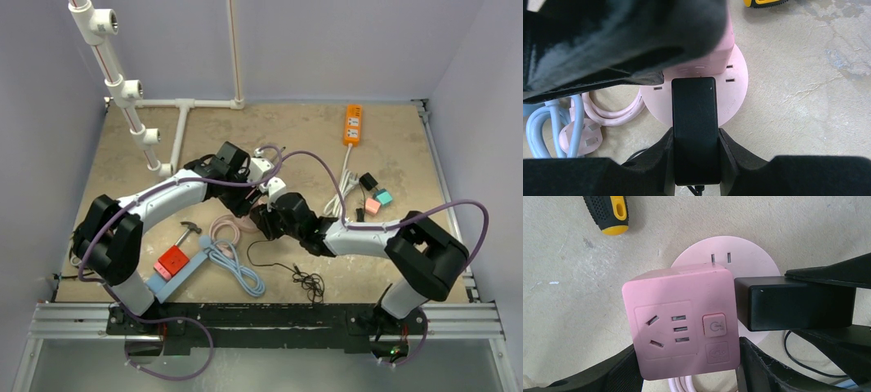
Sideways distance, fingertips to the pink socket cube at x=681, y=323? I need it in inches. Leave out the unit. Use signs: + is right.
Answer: -0.2
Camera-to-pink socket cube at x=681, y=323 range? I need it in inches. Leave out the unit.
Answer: 4.2
